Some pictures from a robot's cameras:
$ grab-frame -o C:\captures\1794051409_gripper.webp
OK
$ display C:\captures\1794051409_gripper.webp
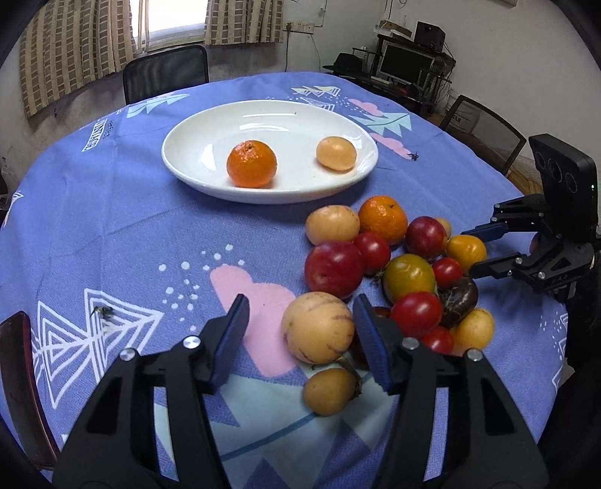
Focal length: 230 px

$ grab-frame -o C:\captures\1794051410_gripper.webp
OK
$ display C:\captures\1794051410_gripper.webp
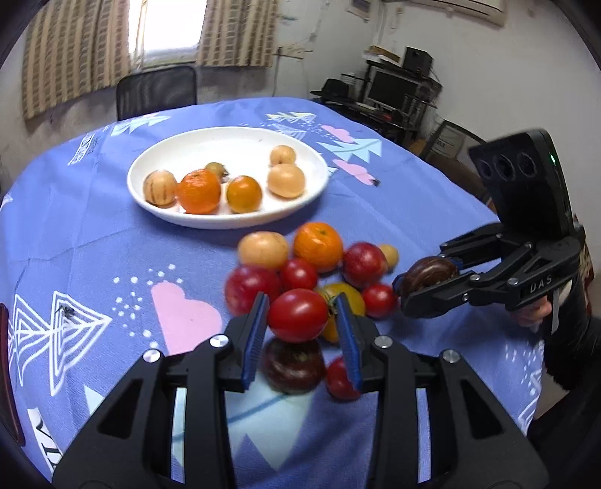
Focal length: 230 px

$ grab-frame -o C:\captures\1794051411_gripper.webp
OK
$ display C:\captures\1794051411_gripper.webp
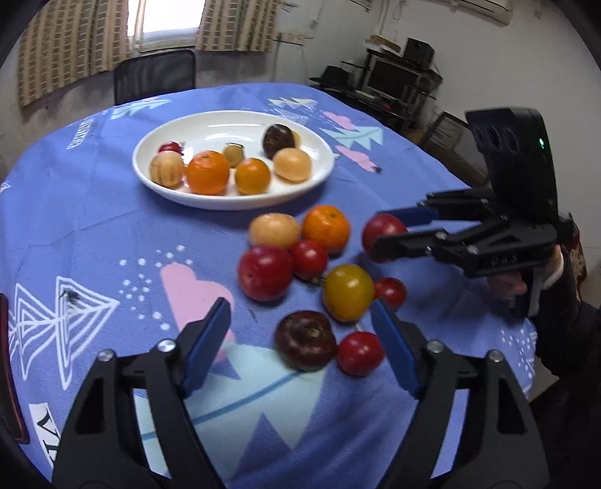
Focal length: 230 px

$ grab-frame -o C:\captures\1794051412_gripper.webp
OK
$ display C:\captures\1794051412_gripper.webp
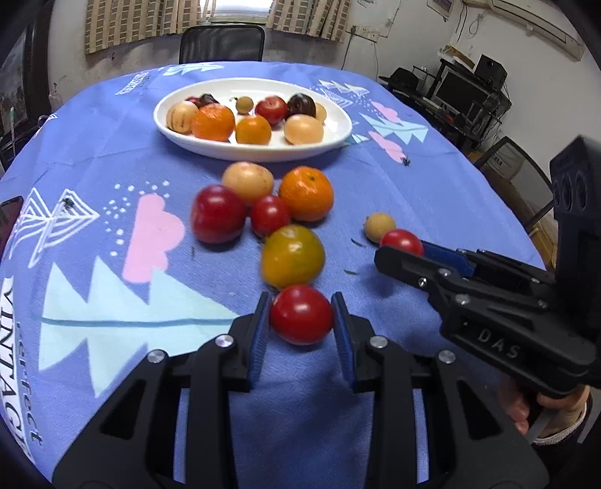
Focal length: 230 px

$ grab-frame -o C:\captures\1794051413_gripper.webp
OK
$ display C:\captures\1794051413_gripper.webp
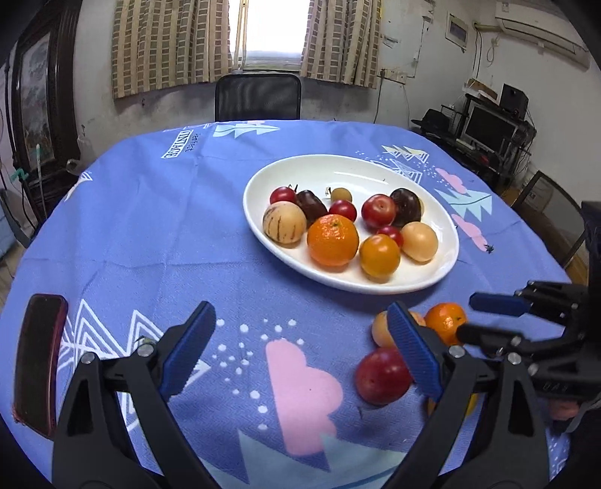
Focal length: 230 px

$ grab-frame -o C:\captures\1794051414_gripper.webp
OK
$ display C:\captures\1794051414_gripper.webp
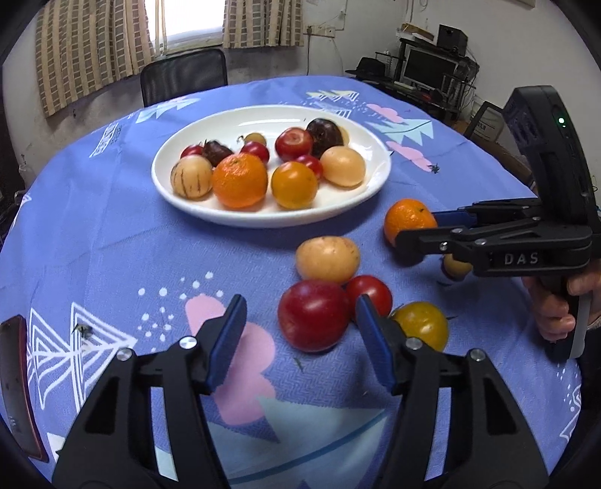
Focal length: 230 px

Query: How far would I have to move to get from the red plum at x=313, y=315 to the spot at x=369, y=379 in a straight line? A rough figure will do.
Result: approx. 6 centimeters
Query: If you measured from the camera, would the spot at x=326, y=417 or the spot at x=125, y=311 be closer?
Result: the spot at x=326, y=417
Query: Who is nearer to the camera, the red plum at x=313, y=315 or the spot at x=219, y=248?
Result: the red plum at x=313, y=315
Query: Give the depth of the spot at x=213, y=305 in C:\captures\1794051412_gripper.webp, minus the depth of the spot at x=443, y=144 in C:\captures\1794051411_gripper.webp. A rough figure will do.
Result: -114 centimeters
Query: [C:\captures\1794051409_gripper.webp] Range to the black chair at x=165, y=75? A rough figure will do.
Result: approx. 74 centimeters
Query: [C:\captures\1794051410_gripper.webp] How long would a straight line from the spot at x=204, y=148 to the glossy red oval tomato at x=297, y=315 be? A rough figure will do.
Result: approx. 32 centimeters
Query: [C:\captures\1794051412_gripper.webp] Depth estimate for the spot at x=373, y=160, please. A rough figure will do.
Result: approx. 28 centimeters
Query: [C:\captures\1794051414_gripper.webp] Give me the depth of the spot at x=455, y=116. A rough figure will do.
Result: approx. 113 centimeters
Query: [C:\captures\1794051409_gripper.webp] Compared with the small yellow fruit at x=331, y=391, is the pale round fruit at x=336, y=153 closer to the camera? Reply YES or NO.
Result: NO
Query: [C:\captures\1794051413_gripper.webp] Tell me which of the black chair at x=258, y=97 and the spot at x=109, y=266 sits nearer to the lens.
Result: the spot at x=109, y=266
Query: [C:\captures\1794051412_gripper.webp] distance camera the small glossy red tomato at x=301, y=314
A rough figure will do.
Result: approx. 10 centimeters
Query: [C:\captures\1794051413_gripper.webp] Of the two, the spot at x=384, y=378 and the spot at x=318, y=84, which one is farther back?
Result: the spot at x=318, y=84
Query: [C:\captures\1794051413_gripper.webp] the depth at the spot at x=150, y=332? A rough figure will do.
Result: approx. 14 centimeters
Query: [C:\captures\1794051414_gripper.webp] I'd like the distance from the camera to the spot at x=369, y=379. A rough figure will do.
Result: approx. 11 centimeters
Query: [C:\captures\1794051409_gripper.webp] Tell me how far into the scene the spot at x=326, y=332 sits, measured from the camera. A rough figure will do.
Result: approx. 11 centimeters
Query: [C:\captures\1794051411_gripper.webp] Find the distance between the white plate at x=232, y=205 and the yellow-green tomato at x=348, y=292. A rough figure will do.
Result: approx. 12 centimeters
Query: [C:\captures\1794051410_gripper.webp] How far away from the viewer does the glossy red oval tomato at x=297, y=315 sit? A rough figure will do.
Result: approx. 10 centimeters
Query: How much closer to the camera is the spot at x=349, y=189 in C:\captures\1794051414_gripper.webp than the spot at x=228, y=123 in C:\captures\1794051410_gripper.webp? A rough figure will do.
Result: 25 centimeters
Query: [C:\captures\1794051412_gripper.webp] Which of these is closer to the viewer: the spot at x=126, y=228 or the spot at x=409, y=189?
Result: the spot at x=126, y=228
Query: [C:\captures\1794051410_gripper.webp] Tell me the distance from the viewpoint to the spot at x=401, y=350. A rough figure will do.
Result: approx. 7 centimeters
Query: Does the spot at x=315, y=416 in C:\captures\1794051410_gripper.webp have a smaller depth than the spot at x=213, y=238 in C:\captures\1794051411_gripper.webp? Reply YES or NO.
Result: YES
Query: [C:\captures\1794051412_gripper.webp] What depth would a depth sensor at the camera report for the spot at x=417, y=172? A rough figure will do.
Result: approx. 29 centimeters
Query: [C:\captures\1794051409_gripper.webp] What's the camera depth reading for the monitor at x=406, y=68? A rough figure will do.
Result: approx. 123 centimeters
